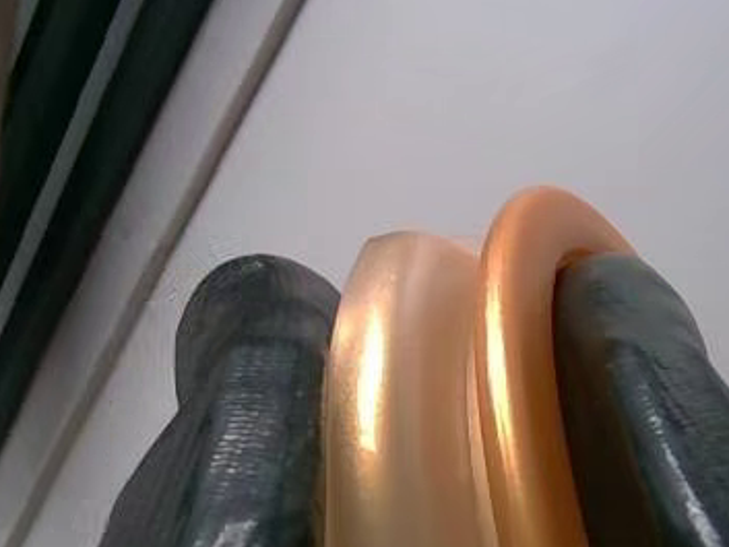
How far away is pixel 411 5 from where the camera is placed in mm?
498

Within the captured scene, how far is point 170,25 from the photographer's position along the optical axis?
0.657 m

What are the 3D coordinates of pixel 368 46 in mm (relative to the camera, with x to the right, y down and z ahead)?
(3, -142, 523)

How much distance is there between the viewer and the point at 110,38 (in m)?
0.695

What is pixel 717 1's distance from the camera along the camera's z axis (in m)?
0.362

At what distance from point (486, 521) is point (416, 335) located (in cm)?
1.9

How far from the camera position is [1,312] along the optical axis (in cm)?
81.9

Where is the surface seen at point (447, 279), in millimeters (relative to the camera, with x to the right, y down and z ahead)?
(9, 1, 87)

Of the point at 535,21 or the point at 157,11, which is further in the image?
the point at 157,11

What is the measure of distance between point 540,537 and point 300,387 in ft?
0.078

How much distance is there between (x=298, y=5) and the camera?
1.895 ft

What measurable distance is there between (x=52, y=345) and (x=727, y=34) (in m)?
0.654

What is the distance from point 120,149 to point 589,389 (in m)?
0.683

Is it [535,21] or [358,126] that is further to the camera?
[358,126]

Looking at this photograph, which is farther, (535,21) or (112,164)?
(112,164)

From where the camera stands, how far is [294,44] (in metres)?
0.579

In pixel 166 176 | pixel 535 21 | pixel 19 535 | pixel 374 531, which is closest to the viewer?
pixel 374 531

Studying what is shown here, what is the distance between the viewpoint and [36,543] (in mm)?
806

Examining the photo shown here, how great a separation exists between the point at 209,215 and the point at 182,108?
9.2cm

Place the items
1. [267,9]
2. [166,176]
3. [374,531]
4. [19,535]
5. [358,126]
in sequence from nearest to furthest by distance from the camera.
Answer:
[374,531], [358,126], [267,9], [166,176], [19,535]

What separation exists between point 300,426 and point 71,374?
2.453 feet

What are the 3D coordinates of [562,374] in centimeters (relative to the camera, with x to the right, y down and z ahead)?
(1.9, 1.0, 7.8)

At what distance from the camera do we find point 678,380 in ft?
0.224
